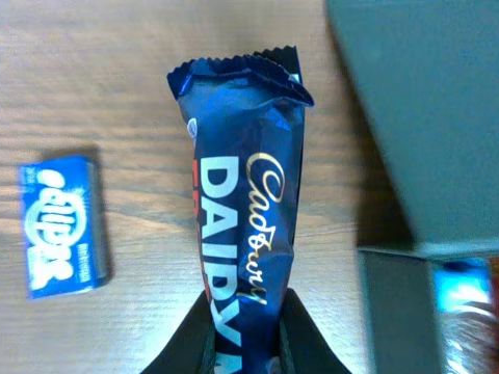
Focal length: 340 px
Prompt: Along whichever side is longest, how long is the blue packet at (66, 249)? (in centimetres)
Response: 7.5 centimetres.

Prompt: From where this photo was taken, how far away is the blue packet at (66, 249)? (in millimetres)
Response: 186 millimetres.

